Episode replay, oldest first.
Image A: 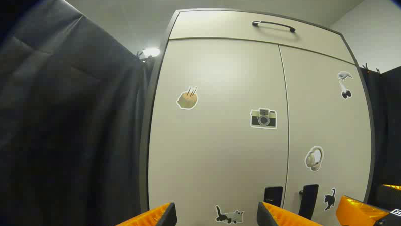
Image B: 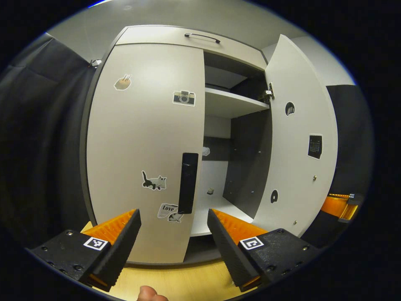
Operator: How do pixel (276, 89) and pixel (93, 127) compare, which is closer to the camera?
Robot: Pixel (93, 127), I think.
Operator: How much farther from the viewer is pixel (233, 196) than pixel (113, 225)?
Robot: 47.3 cm.
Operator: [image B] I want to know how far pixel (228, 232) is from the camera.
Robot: Depth: 9.4 cm.
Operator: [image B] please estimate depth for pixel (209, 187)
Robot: I'd say 60.9 cm.
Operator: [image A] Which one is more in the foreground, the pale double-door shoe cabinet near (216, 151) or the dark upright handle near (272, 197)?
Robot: Should be the dark upright handle.
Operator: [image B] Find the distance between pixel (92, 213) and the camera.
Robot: The camera is 21.3 cm from pixel (92, 213).
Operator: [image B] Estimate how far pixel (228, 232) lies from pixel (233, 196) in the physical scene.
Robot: About 50.3 cm, straight-line.
